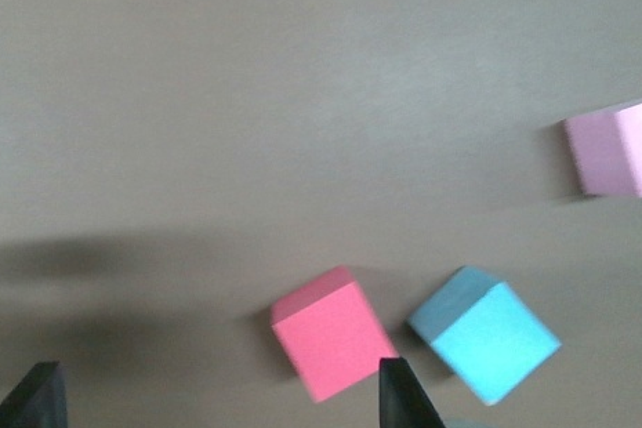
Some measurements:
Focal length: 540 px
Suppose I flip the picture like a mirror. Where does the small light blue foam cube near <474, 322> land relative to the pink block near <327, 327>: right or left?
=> Left.
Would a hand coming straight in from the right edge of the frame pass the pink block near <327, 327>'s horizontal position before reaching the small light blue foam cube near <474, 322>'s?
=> No.
